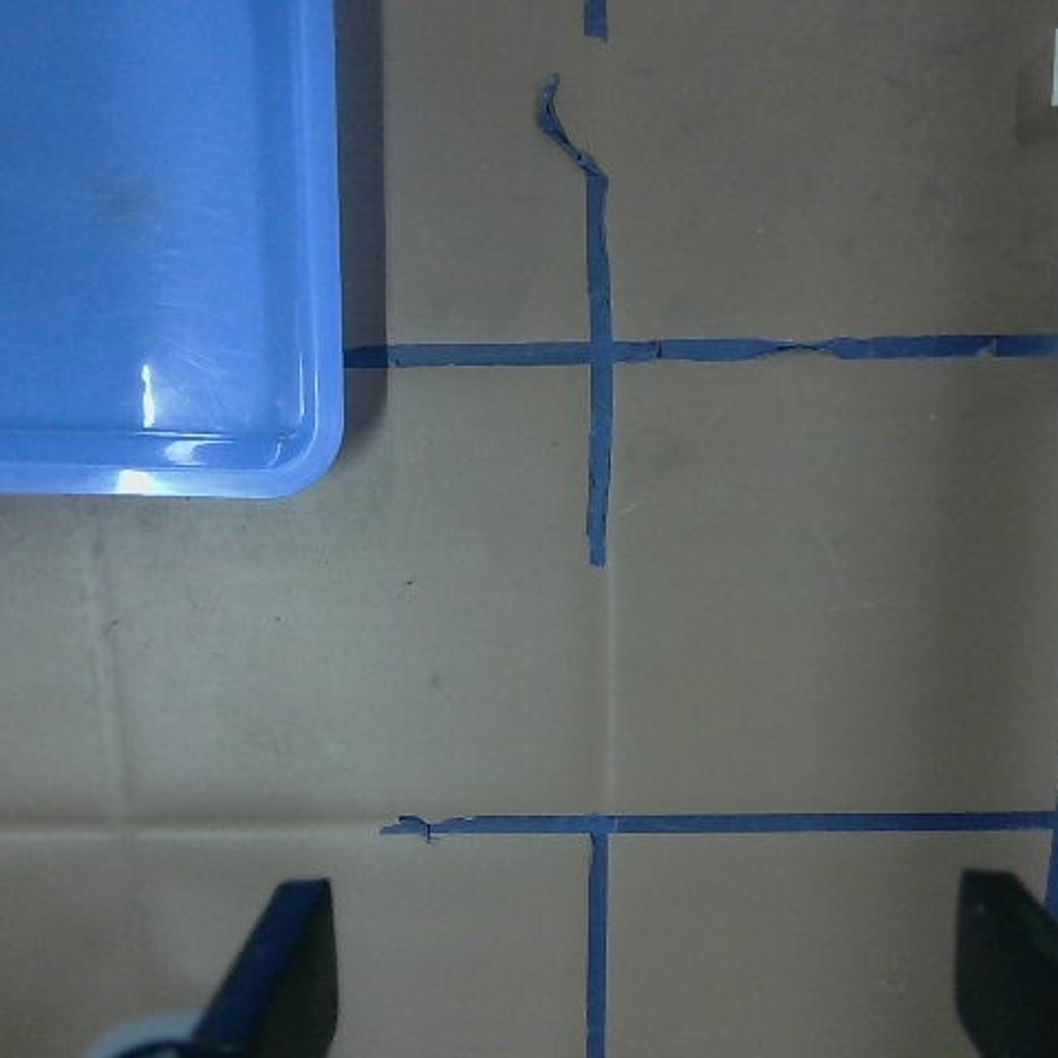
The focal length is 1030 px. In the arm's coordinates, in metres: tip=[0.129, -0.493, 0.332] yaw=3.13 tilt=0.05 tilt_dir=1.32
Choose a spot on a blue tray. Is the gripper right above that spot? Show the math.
Blue tray: at (98, 186)
Going straight down, the gripper lands at: (598, 539)
Gap right in the picture ~ -0.221 m
Gap up in the picture ~ 0.167 m
Picture right, in the arm's axes = (cos(yaw), sin(yaw)) = (cos(3.13), sin(3.13)) = (-1.000, 0.012)
Picture up, in the arm's axes = (-sin(yaw), cos(yaw)) = (-0.012, -1.000)
Move = gap right * picture right + gap up * picture up = -0.221 * (-1.000, 0.012) + 0.167 * (-0.012, -1.000) = (0.219, -0.170) m
New position = tip + move = (0.129, -0.493) + (0.219, -0.170) = (0.348, -0.663) m
Distance to move = sqrt(0.219**2 + (-0.170)**2) = 0.277 m
Lined up (within 0.02 m)? 0.277 >= 0.02, so no
